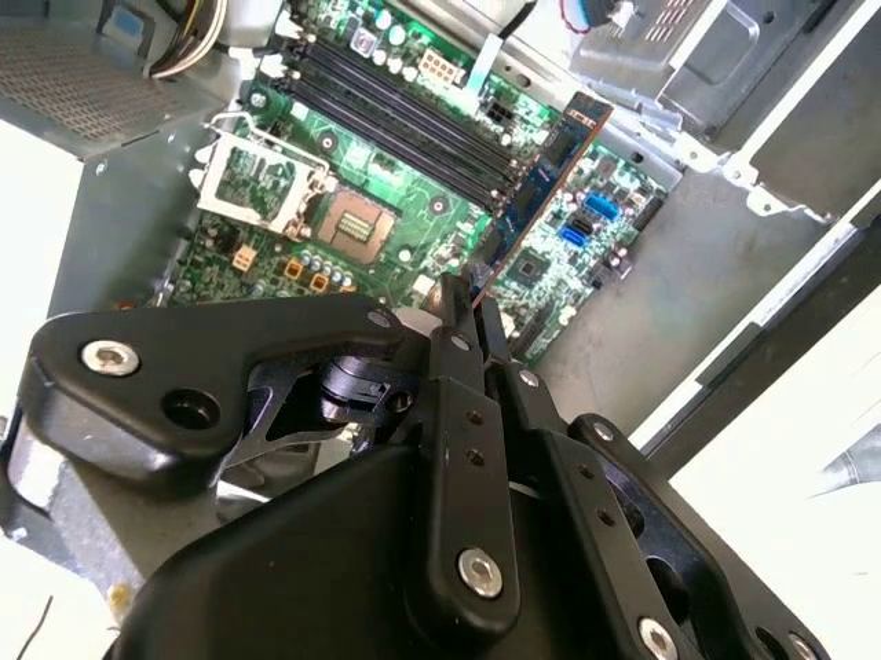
How broad is the processor chip seen at x=355, y=226? Round it. My estimate is 4 centimetres.
I'd like the distance from the camera to the processor chip seen at x=355, y=226. Round it. Its depth is about 34 centimetres.
